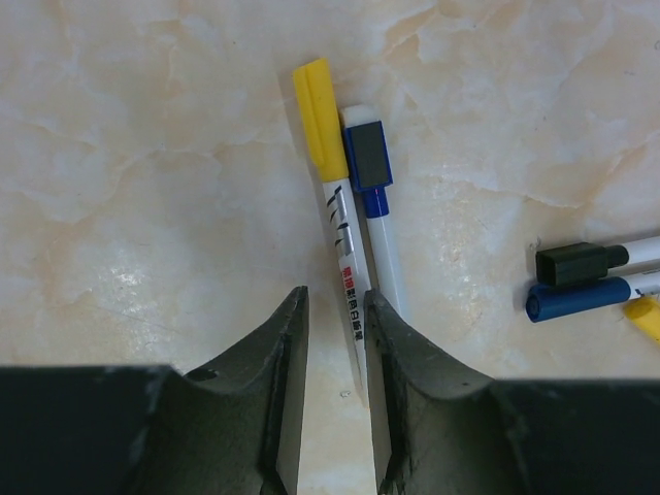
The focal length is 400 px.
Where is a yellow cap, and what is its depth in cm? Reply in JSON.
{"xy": [312, 81], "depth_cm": 13.3}
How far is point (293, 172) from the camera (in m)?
0.15
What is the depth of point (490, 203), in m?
0.16
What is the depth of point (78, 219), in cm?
14.5
